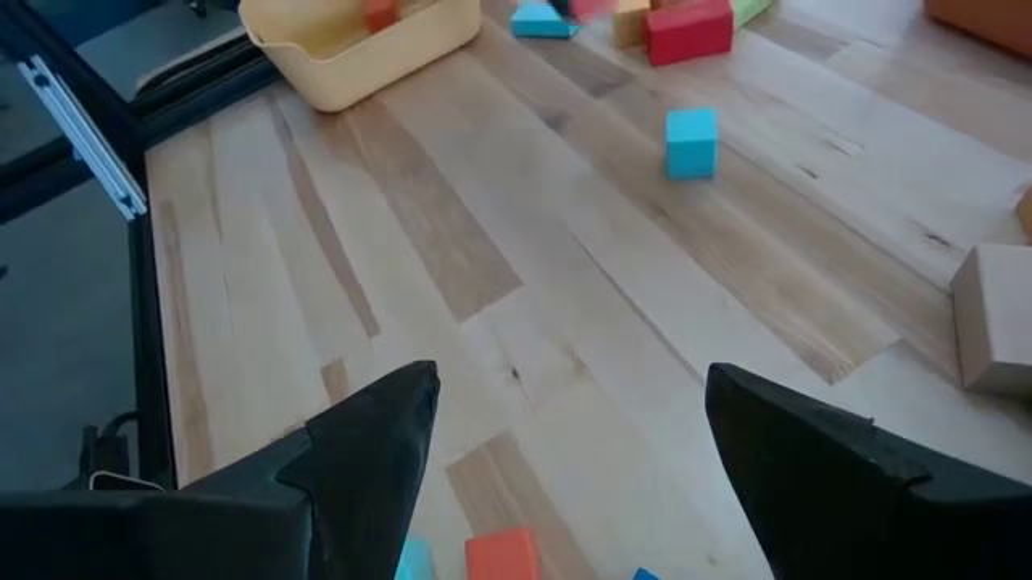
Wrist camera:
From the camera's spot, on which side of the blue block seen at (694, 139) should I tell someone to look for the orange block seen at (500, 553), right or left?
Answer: left
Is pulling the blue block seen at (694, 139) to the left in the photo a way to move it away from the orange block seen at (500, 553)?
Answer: no
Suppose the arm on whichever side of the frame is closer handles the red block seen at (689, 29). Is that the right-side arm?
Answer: yes
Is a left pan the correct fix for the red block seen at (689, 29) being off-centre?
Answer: no
